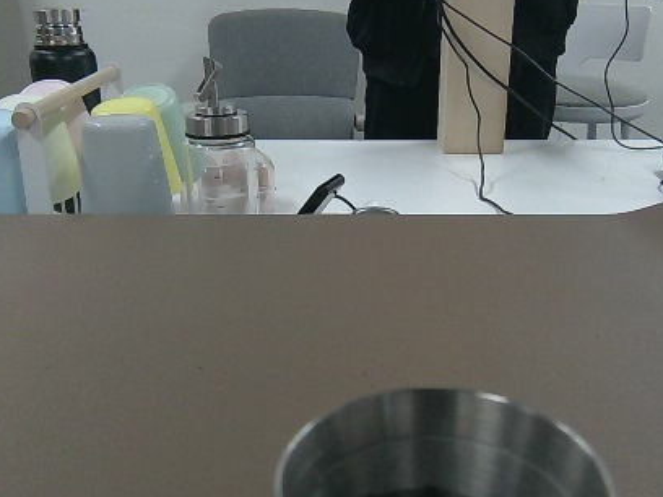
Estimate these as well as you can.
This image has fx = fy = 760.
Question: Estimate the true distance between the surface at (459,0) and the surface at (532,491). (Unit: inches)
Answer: approx. 41.5 inches

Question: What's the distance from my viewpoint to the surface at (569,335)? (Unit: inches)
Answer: approx. 15.3 inches

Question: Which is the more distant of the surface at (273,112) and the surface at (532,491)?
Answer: the surface at (273,112)

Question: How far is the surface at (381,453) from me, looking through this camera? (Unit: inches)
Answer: approx. 5.0 inches

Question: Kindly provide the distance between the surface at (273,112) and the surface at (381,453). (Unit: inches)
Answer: approx. 85.3 inches

